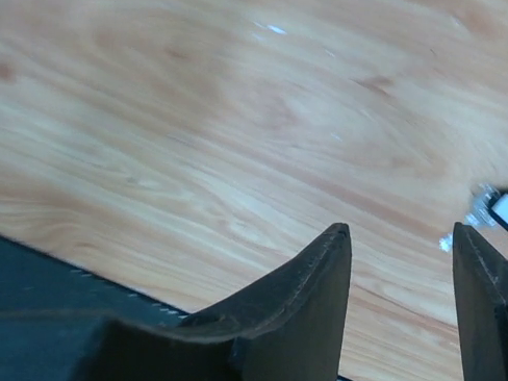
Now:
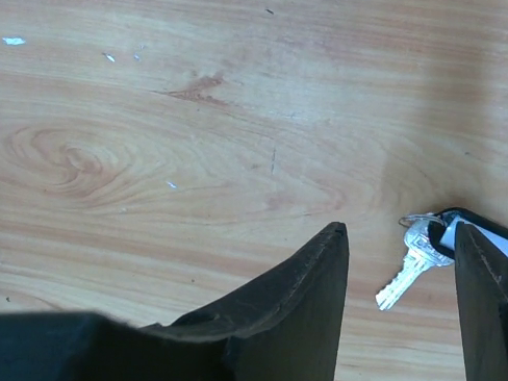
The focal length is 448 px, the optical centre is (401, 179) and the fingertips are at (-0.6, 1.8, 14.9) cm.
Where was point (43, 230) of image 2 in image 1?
[237, 146]
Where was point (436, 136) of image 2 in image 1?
[506, 145]
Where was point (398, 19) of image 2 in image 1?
[502, 74]
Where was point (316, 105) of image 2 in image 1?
[442, 109]
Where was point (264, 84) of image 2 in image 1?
[415, 90]
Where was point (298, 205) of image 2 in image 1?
[410, 168]
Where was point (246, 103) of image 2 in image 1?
[400, 98]
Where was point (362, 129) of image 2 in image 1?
[464, 130]
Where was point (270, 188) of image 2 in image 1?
[397, 153]
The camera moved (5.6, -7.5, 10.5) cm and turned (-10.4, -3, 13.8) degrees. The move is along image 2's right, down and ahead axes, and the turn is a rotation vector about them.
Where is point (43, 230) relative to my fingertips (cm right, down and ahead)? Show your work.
Same point in image 1: (237, 146)
Lens distortion: small
With the camera's turn undone = (237, 146) rotated by (10.4, 3, -13.8) degrees = (247, 102)
Disparity in x = 247 - 43 = 204 px
Pixels from centre = 247 - 401 = -154 px
Depth = (focal length * move right - pixels from centre * move ahead) / disparity = (448 * 5.6 - (-154) * 10.5) / 204 = (2508.8 - (-1617)) / 204 = 4125.8 / 204 = 20.2 cm
Right of the camera: about -16.4 cm
Down from the camera: about 2.3 cm
From the fingertips = (right, down, depth) - fingertips = (-16.4, 2.3, 20.2) - (-0.6, 1.8, 14.9) = (-15.8, 0.5, 5.3) cm
If I closed now, would that point be between the fingertips? no
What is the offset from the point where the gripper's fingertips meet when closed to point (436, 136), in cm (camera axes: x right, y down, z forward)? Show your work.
Same point in image 1: (506, 145)
Lens distortion: small
With the camera's turn undone = (506, 145) rotated by (10.4, 3, -13.8) degrees = (513, 32)
Disparity in y = 32 - 136 = -104 px
Pixels from centre = 32 - 179 = -147 px
Depth = (focal length * move down - pixels from centre * move ahead) / disparity = (448 * (-7.5) - (-147) * 10.5) / (-104) = (-3360 - (-1543.5)) / (-104) = -1816.5 / (-104) = 17.5 cm
Right of the camera = (x - centre x) * depth / focal length = (436 - 401) * 17.5 / 448 = 1.4 cm
Down from the camera = (y - centre y) * depth / focal length = (136 - 179) * 17.5 / 448 = -1.7 cm
From the fingertips = (right, down, depth) - fingertips = (1.4, -1.7, 17.5) - (-0.6, 1.8, 14.9) = (2.0, -3.5, 2.6) cm
If I closed now, would that point be between the fingertips? no
